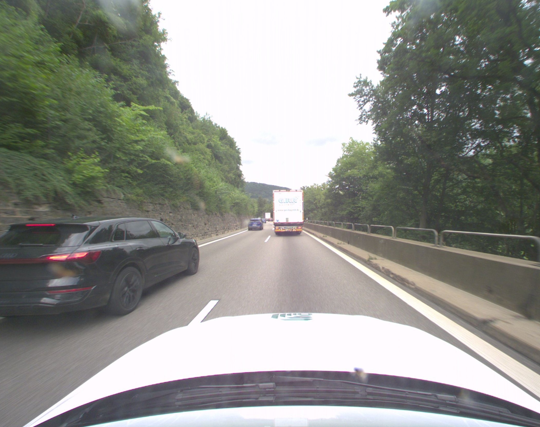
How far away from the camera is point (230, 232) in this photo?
93.1 ft

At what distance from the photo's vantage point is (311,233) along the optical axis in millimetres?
24397

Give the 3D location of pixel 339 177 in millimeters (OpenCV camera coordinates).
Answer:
(8921, -4500, 31214)

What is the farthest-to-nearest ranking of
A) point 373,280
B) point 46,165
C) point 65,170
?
point 65,170
point 46,165
point 373,280

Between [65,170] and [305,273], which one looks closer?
[305,273]

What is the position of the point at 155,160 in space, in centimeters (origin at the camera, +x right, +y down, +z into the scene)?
(-518, -237, 1189)

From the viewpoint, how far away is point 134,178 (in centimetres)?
1209

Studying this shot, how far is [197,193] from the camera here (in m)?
19.3

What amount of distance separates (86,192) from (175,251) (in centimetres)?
493

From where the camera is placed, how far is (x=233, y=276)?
6.73 meters

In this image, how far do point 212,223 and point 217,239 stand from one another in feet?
10.8

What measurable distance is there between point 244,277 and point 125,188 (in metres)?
7.57

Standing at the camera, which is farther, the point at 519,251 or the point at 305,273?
the point at 519,251

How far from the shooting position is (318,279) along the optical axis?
6180mm

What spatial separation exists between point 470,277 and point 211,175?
25.6 metres

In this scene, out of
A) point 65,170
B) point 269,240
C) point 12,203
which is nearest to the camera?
point 12,203

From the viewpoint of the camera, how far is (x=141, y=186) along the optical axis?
40.3 ft

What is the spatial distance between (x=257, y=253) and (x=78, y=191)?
657cm

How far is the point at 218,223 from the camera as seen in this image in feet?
78.6

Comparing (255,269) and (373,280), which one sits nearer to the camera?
(373,280)

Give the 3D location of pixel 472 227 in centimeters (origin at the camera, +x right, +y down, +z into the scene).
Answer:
(1492, 101, 1729)

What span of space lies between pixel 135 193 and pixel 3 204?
17.3 ft

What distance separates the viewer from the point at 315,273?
6899 mm
